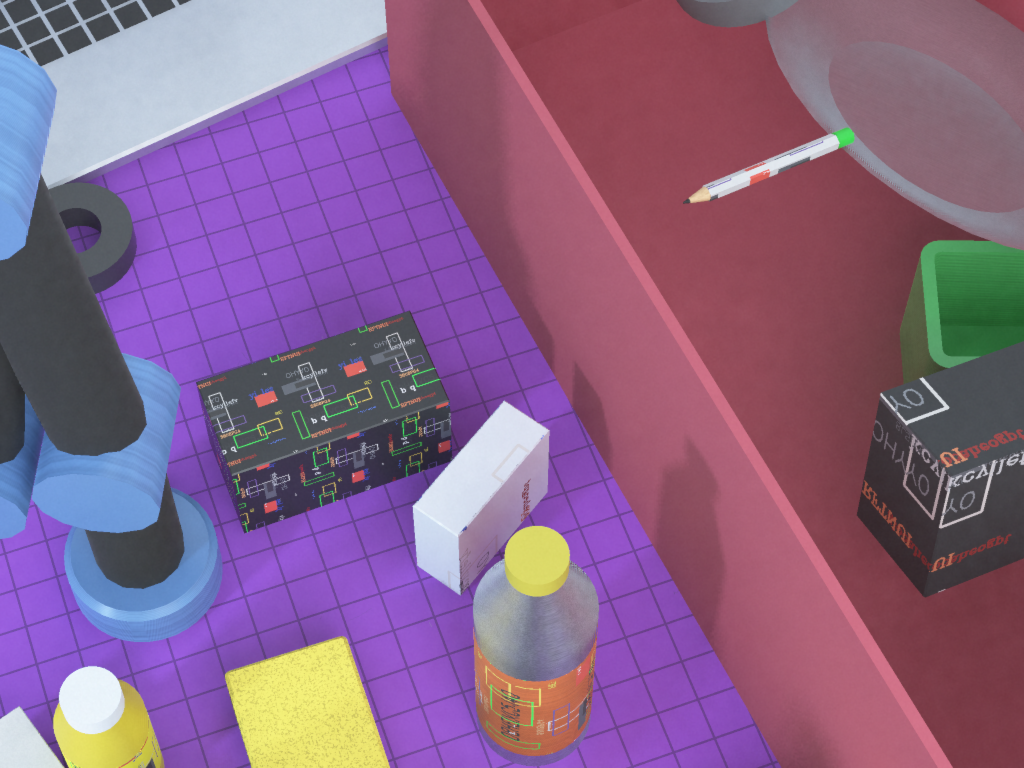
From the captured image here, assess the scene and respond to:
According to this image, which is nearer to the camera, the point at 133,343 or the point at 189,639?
the point at 189,639

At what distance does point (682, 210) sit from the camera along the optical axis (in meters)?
1.426

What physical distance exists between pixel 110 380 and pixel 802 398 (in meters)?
0.437

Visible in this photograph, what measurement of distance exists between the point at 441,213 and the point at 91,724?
0.412m

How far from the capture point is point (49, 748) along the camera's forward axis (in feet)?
4.011

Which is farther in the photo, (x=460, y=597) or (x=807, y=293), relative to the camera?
(x=807, y=293)

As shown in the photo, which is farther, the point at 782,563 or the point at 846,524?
the point at 846,524

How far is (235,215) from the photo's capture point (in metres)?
1.428

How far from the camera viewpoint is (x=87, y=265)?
1.388 meters

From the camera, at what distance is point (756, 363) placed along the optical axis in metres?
1.374

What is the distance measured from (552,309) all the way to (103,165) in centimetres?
30.3

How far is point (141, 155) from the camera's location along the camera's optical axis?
1.445 m

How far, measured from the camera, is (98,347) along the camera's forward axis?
108.0cm

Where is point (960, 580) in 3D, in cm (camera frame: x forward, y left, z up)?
(121.8, -22.8, -10.0)

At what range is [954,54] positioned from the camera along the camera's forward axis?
4.668 ft

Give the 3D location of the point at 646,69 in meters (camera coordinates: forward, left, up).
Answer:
(1.478, -0.083, 0.194)

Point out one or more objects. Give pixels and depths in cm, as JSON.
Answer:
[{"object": "box", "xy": [481, 497], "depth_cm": 125.2}]

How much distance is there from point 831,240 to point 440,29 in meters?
0.276
